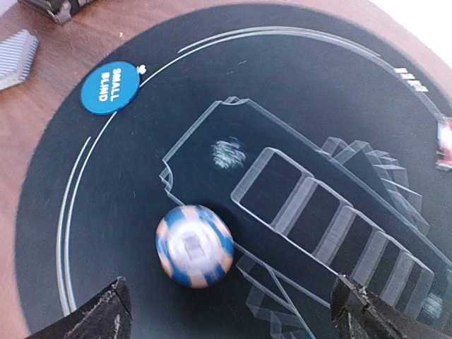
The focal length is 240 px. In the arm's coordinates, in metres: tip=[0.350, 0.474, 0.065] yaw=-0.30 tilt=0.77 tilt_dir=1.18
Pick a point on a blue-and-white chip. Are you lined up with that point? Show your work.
Blue-and-white chip: at (193, 240)
Spot straight below the gripper: (227, 283)
Offset right in the image ≈ -0.018 m
Offset up in the image ≈ 0.026 m
Image right, in the arm's axes = (cos(yaw), sin(yaw)) = (cos(-0.30), sin(-0.30)) = (0.955, -0.296)
Image up, in the arm's axes = (-sin(yaw), cos(yaw)) = (0.296, 0.955)
Move = offset right · image right + offset up · image up = -0.018 · (0.955, -0.296) + 0.026 · (0.296, 0.955) = (-0.009, 0.030) m
Goal = tip + move = (0.350, 0.474) + (-0.009, 0.030) = (0.341, 0.504) m
Length of the move = √((-0.009)² + 0.030²) = 0.031 m
Lined up (within 0.02 m)? 0.031 ≥ 0.02, so no
